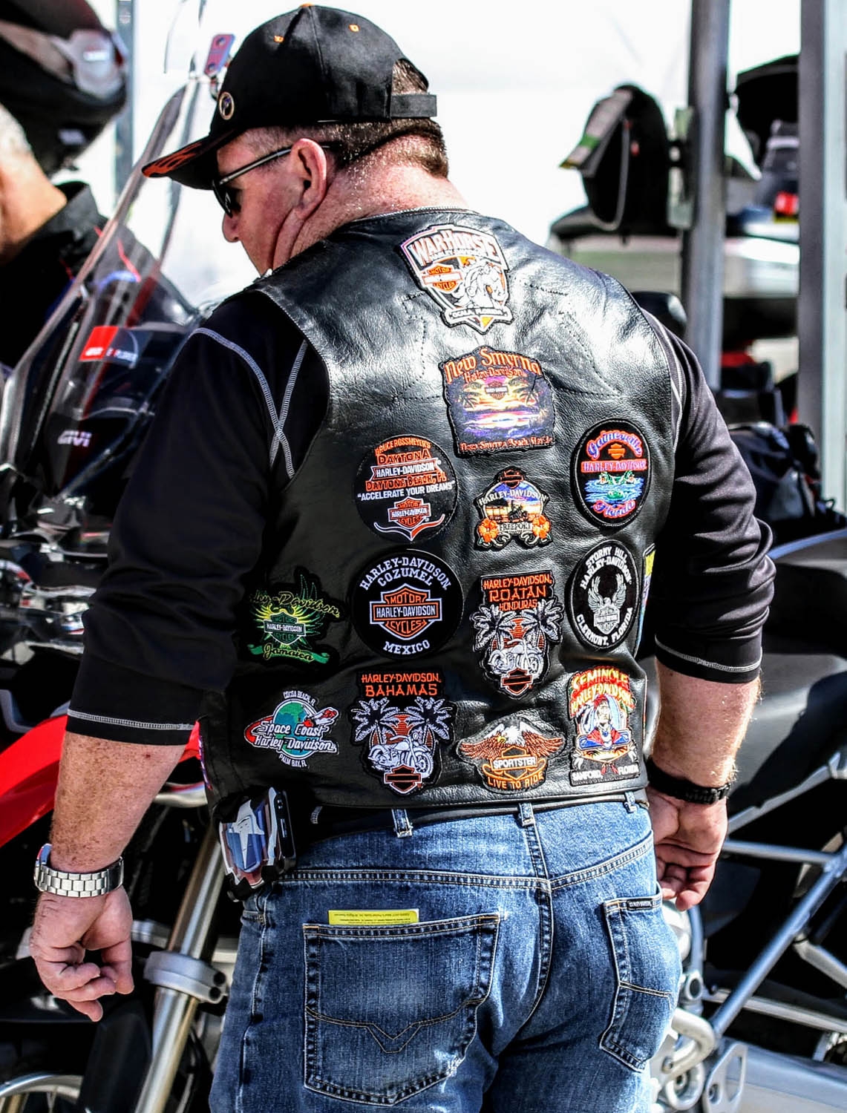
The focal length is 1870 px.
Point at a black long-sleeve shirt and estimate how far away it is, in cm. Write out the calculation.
Pixel: (264, 444)
Edge pixels: (113, 533), (764, 527)
Span in the image = √((764 - 113)² + (533 - 527)²) = 651 px
Real span ≈ 52.0 cm
Depth = focal length × real span / span in the image = 1870 × 52.0 / 651 = 149.4 cm
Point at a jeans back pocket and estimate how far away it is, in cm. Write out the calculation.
Pixel: (394, 1005)
Edge pixels: (305, 1081), (496, 916)
Span in the image = √((496 - 305)² + (1081 - 916)²) = 252 px
Real span ≈ 20.4 cm
Depth = focal length × real span / span in the image = 1870 × 20.4 / 252 = 151.4 cm
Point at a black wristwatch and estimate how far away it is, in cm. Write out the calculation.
Pixel: (684, 786)
Edge pixels: (646, 775), (724, 798)
Span in the image = √((724 - 646)² + (798 - 775)²) = 81 px
Real span ≈ 8.1 cm
Depth = focal length × real span / span in the image = 1870 × 8.1 / 81 = 187.0 cm
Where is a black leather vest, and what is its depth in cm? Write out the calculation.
Pixel: (453, 530)
Edge pixels: (409, 806), (502, 222)
Span in the image = √((502 - 409)² + (806 - 222)²) = 591 px
Real span ≈ 49.3 cm
Depth = focal length × real span / span in the image = 1870 × 49.3 / 591 = 156.0 cm
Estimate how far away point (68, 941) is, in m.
1.554
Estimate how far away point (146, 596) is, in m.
1.471
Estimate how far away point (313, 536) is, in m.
1.520
